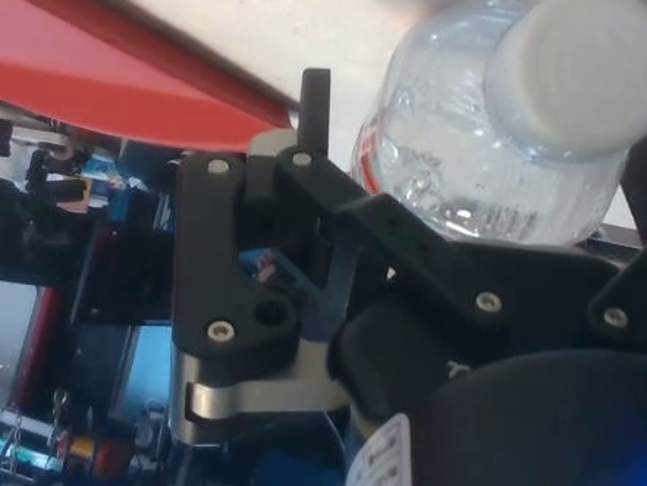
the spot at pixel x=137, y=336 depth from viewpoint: 15.6 feet.
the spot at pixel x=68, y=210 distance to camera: 8.2 feet.
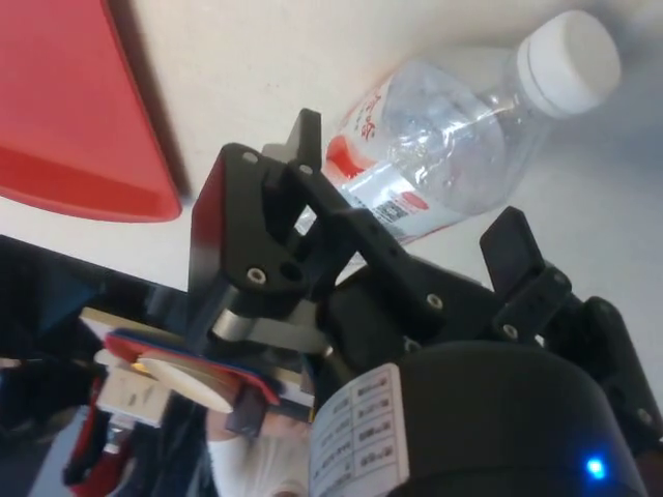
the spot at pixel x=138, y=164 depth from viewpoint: 1.4 feet.
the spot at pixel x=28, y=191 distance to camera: 1.6 feet.
